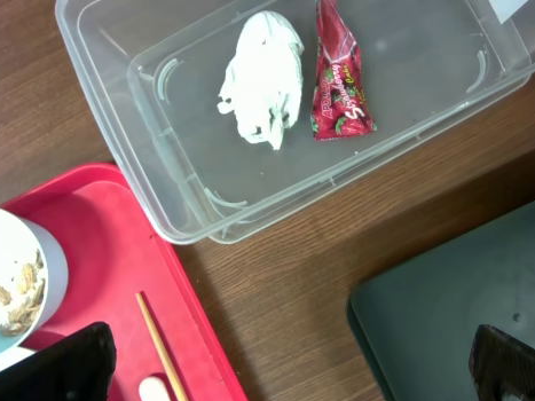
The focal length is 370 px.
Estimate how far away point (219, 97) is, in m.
0.329
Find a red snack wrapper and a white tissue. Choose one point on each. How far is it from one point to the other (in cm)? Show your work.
Red snack wrapper: pixel (339, 115), depth ≈ 31.0 cm
White tissue: pixel (264, 78), depth ≈ 30.1 cm
Gap in the image plane ≈ 6.8 cm
Depth gap = 31.0 − 30.1 = 0.9 cm
Distance = √(gap in the image plane² + depth gap²) = √(6.8² + 0.9²) = 6.9 cm
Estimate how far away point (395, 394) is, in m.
0.312
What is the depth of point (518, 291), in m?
0.315
